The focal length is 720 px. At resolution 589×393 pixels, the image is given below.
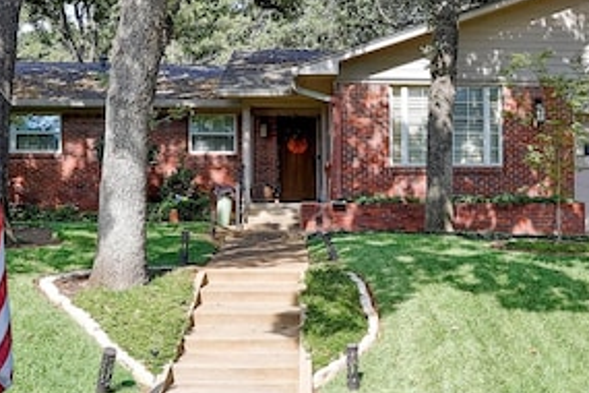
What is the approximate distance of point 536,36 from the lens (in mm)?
14503

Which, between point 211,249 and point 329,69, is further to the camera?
point 329,69

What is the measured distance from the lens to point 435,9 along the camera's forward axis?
1284 centimetres

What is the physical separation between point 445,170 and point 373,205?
154 centimetres

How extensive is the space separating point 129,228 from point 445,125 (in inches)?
270

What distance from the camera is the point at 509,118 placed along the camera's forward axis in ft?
47.9

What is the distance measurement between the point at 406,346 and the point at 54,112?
1353cm

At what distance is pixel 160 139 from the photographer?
17.4m

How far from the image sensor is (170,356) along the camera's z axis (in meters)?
6.50

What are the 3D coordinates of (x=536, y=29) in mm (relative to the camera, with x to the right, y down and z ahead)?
(4968, -3408, 14510)

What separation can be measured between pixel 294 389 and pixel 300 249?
186 inches

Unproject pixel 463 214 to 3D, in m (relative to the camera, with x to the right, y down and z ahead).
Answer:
(3.24, 0.34, 13.55)

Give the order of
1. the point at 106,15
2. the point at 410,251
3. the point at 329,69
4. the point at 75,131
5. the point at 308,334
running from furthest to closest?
the point at 106,15 > the point at 75,131 > the point at 329,69 > the point at 410,251 > the point at 308,334

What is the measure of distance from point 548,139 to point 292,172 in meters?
7.36

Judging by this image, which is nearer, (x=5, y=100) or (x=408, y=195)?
(x=5, y=100)

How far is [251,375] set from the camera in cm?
629

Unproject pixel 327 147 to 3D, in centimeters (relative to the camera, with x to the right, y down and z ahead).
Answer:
(74, -106, 1566)

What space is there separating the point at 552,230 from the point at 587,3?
487cm

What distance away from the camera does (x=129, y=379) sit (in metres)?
6.17

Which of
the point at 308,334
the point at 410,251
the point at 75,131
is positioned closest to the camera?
the point at 308,334

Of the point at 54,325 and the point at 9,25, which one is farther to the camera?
the point at 9,25

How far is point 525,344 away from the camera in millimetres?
6429

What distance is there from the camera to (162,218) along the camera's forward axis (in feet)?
51.8
